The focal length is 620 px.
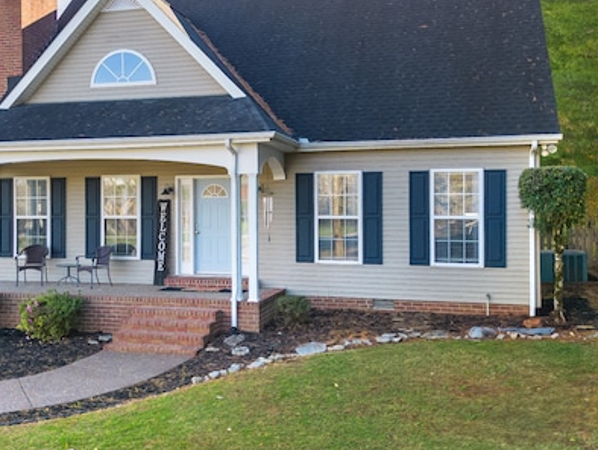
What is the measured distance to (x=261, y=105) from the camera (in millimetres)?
12018

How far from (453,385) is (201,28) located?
1068 cm

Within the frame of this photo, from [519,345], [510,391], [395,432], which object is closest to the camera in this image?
[395,432]

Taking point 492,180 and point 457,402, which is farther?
point 492,180

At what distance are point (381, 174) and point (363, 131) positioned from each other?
2.80ft

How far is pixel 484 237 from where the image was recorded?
11.2 metres

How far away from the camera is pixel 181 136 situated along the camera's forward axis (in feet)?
32.4

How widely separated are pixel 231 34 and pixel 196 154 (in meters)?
5.25

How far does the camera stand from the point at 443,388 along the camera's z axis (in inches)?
270

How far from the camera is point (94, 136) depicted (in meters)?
10.3

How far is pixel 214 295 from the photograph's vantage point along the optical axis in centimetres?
1098

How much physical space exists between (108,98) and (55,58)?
1.30 m

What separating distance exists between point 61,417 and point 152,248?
6260mm

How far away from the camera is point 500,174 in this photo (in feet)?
36.5

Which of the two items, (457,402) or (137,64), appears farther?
(137,64)

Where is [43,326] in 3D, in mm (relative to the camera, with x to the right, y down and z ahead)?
(-4241, 1678, 9983)

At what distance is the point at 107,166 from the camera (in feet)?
41.0

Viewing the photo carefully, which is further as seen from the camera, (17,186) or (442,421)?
(17,186)

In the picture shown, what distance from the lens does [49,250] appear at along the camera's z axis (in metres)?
12.6

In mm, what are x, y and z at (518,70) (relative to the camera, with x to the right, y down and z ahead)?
(4063, -2890, 12015)

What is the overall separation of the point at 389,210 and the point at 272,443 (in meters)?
6.94

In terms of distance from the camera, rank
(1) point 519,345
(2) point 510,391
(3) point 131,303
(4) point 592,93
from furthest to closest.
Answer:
(4) point 592,93, (3) point 131,303, (1) point 519,345, (2) point 510,391

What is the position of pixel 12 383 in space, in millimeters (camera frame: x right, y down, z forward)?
(-3640, 2022, 7646)
